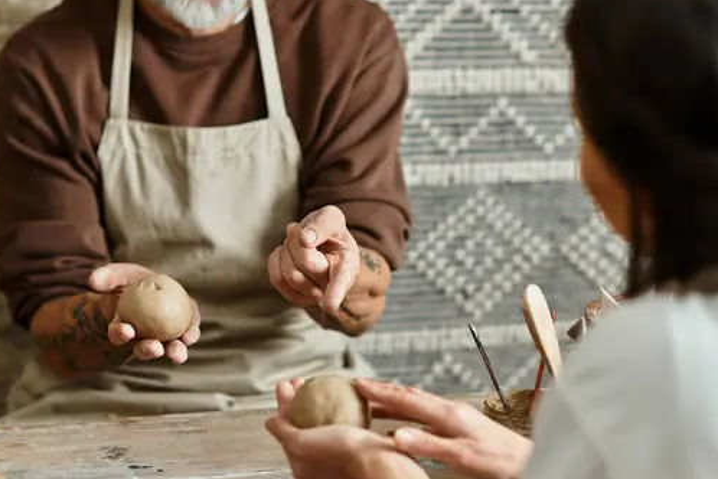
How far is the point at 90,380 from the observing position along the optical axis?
181 cm

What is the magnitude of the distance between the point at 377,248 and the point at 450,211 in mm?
476

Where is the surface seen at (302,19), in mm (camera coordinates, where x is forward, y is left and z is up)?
(1894, 94, 363)

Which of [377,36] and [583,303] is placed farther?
[583,303]

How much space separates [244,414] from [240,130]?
58cm

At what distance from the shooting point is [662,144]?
754mm

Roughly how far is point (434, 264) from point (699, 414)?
1.54 meters

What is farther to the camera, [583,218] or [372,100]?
[583,218]

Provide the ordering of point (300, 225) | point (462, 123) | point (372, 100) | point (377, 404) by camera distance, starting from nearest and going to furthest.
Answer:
point (377, 404) → point (300, 225) → point (372, 100) → point (462, 123)

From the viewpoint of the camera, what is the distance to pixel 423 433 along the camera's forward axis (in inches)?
38.2

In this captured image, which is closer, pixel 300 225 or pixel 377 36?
pixel 300 225

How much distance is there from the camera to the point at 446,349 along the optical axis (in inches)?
91.4

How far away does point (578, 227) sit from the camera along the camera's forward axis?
2.37m

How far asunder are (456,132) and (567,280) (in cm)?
41

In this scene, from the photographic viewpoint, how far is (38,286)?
5.79ft

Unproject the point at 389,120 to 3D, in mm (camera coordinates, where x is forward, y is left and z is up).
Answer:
(1909, -52, 198)

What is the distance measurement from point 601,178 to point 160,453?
0.65 meters

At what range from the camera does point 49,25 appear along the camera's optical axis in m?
1.84

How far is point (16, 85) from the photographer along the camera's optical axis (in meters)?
1.82

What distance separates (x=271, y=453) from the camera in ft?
4.21

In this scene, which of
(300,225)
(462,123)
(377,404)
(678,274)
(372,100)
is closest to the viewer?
(678,274)

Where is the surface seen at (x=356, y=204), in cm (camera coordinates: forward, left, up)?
(181, 0, 6)

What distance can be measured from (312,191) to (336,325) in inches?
8.6
